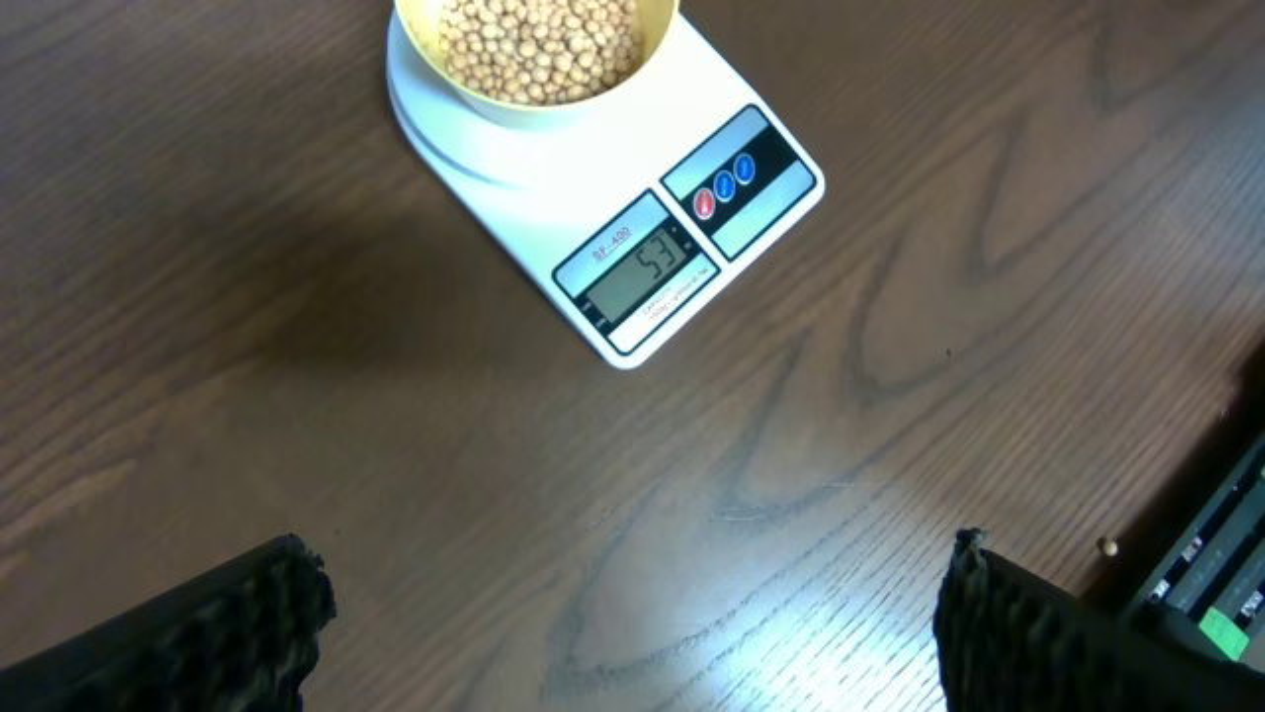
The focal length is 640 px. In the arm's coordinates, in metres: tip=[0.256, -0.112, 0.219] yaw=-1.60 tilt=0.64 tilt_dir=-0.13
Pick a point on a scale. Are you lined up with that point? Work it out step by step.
Scale: at (635, 200)
Going straight down, the gripper lands at: (596, 507)
Offset right in the image ≈ 0.015 m
Offset up in the image ≈ 0.150 m
Image right, in the arm's axes = (cos(yaw), sin(yaw)) = (cos(-1.60), sin(-1.60)) = (-0.029, -1.000)
Image up, in the arm's axes = (-sin(yaw), cos(yaw)) = (1.000, -0.029)
Move = offset right * image right + offset up * image up = 0.015 * (-0.029, -1.000) + 0.150 * (1.000, -0.029) = (0.150, -0.019) m
Goal = tip + move = (0.256, -0.112) + (0.150, -0.019) = (0.406, -0.131) m
Distance to move = sqrt(0.150^2 + (-0.019)^2) = 0.151 m
Lined up (within 0.02 m)? 0.151 >= 0.02, so no
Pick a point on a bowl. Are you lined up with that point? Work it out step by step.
Bowl: at (510, 115)
Going straight down, the gripper lands at: (596, 507)
Offset right in the image ≈ -0.042 m
Offset up in the image ≈ 0.164 m
Image right, in the arm's axes = (cos(yaw), sin(yaw)) = (cos(-1.60), sin(-1.60)) = (-0.029, -1.000)
Image up, in the arm's axes = (-sin(yaw), cos(yaw)) = (1.000, -0.029)
Move = offset right * image right + offset up * image up = -0.042 * (-0.029, -1.000) + 0.164 * (1.000, -0.029) = (0.165, 0.037) m
Goal = tip + move = (0.256, -0.112) + (0.165, 0.037) = (0.421, -0.075) m
Distance to move = sqrt(0.165^2 + 0.037^2) = 0.169 m
Lined up (within 0.02 m)? 0.169 >= 0.02, so no
